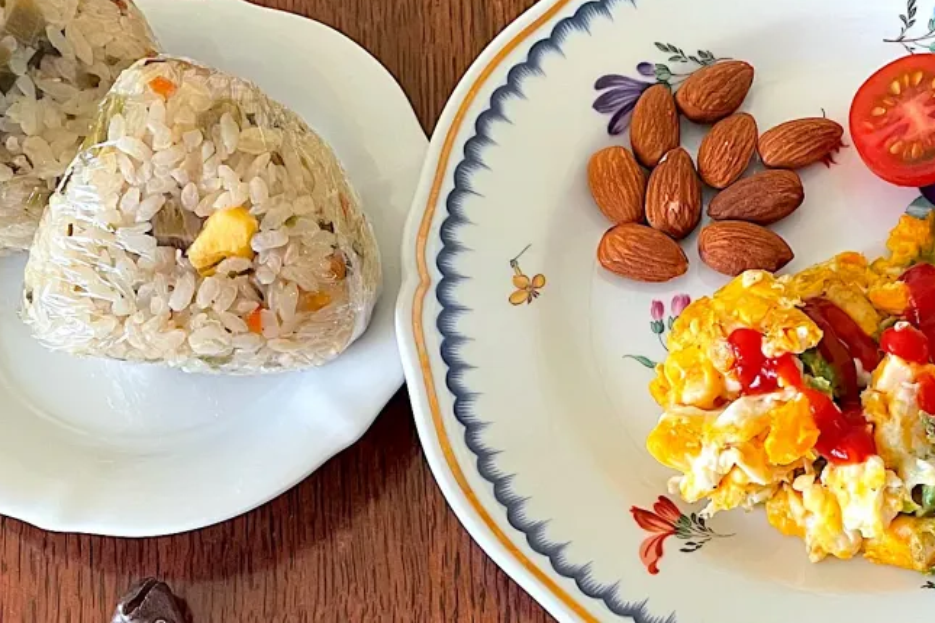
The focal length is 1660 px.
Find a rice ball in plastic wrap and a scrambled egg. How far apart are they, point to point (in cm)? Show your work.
Rice ball in plastic wrap: pixel (203, 232), depth: about 37.6 cm
Scrambled egg: pixel (890, 407), depth: about 38.0 cm
Difference across the image: about 16.2 cm
Depth difference = 38.0 - 37.6 = 0.4 cm
Total distance = sqrt(difference across the image^2 + depth difference^2) = sqrt(16.2^2 + 0.4^2) = 16.2 cm
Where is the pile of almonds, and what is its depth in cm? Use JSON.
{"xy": [719, 168], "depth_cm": 43.6}
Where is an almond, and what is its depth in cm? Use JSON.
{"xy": [742, 248], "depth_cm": 42.1}
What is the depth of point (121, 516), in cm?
40.3
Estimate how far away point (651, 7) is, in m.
0.453
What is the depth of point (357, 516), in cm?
41.8
